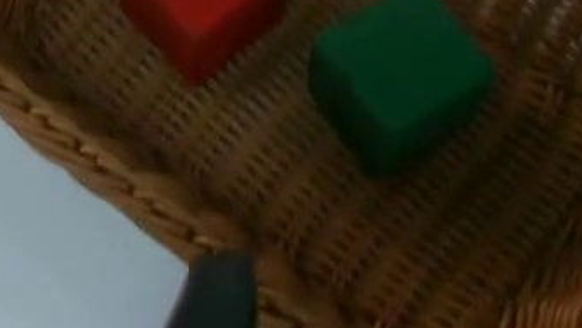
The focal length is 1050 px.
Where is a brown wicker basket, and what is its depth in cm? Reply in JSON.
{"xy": [487, 285], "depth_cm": 40.5}
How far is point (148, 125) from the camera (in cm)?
43.2
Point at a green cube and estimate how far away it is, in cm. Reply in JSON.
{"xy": [399, 75], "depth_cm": 38.7}
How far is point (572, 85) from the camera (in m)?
0.44
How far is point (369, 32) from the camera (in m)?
0.40
